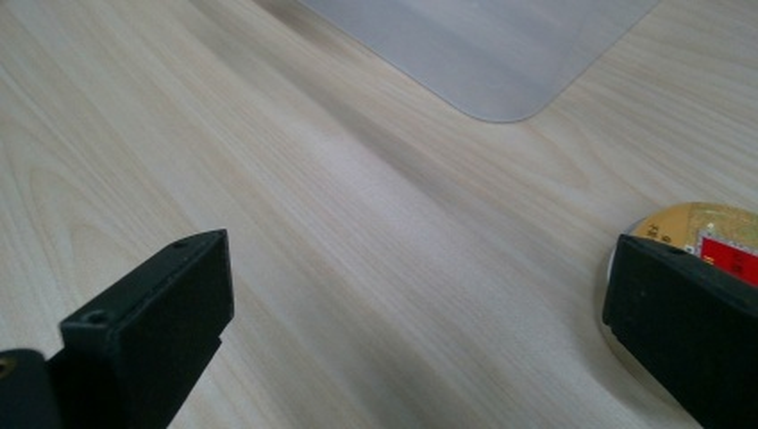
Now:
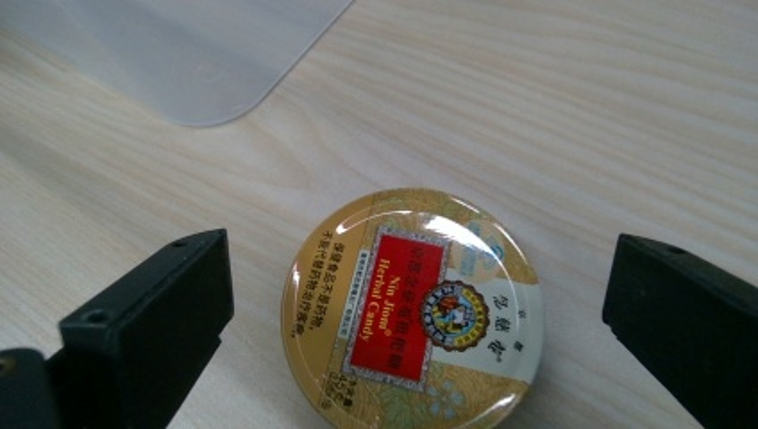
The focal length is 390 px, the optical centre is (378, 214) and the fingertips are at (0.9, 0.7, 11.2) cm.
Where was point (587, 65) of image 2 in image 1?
out of view
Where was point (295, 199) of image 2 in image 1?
[577, 196]
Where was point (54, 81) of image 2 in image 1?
[361, 63]
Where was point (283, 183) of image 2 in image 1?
[564, 181]
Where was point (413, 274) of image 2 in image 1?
[736, 273]
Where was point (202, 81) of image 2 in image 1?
[486, 85]
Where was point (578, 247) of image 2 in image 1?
out of view
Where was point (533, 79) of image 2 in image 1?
out of view
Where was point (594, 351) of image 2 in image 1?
out of view
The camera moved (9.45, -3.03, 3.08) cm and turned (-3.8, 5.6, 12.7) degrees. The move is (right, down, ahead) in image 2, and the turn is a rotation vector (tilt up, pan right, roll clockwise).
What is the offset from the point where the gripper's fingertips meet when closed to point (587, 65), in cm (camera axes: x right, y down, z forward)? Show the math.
Match in image 1: out of view, so can't triangulate
Depth ~ 16.4 cm
Right of the camera = (x - centre x) * depth / focal length = (587 - 378) * 16.4 / 390 = 8.8 cm
Down from the camera = (y - centre y) * depth / focal length = (65 - 214) * 16.4 / 390 = -6.3 cm
Offset = (right, down, depth) - fingertips = (8.8, -6.3, 16.4) - (0.9, 0.7, 11.2) = (7.9, -7.0, 5.2) cm
Between the fingers? no
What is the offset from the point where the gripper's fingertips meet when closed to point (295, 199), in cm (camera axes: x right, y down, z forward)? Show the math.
Match in image 1: (577, 196)
Lens distortion: small
Corrected for the turn = (577, 196) rotated by (3.8, -5.6, -12.7) degrees = (522, 134)
Disparity in x = 522 - 295 = 227 px
Pixels from centre = 522 - 378 = 144 px
Depth = (focal length * move right - pixels from centre * move ahead) / disparity = (390 * 9.45 - 144 * 3.08) / 227 = (3685.5 - 443.52) / 227 = 3241.98 / 227 = 14.3 cm
Right of the camera = (x - centre x) * depth / focal length = (295 - 378) * 14.3 / 390 = -3.0 cm
Down from the camera = (y - centre y) * depth / focal length = (199 - 214) * 14.3 / 390 = -0.6 cm
Offset = (right, down, depth) - fingertips = (-3.0, -0.6, 14.3) - (0.9, 0.7, 11.2) = (-3.9, -1.3, 3.1) cm
Between the fingers? no
